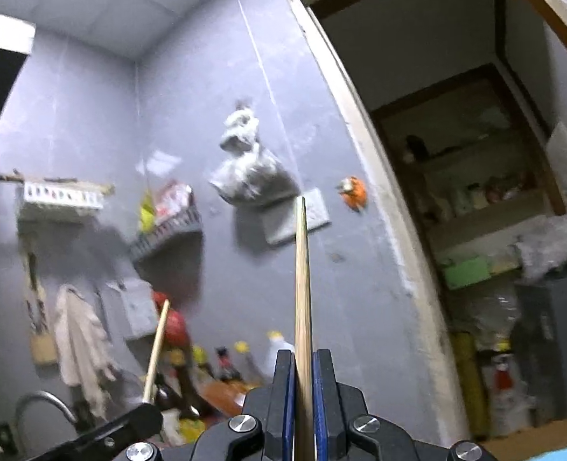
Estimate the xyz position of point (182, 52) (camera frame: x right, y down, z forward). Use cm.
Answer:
(-40.3, -72.2, 114.8)

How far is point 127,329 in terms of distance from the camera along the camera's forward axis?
83.5 centimetres

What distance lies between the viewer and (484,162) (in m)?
1.705

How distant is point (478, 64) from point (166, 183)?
6.348ft

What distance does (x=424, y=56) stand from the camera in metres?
1.639

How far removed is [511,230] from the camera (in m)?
1.602

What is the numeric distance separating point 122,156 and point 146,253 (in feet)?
1.374

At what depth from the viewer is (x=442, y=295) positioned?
1.708 m

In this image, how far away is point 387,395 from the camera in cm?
65.7

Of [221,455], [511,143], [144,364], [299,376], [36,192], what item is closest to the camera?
[221,455]

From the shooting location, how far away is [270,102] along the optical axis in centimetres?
89.3

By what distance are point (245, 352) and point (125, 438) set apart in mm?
761

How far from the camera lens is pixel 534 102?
52.01 inches

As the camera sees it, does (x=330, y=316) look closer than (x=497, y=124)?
Yes

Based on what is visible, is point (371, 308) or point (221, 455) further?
point (371, 308)

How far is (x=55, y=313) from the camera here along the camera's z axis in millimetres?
701

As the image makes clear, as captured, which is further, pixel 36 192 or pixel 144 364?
pixel 144 364

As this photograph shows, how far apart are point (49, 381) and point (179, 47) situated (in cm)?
125.6

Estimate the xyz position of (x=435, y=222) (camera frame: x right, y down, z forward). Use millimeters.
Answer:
(891, -67, 1815)

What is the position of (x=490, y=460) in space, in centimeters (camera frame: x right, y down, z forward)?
(5.0, 5.3, 5.3)

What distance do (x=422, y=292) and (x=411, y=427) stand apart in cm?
31.7

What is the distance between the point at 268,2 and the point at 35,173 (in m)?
0.925

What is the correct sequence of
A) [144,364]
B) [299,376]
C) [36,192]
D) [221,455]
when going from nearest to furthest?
1. [221,455]
2. [299,376]
3. [36,192]
4. [144,364]
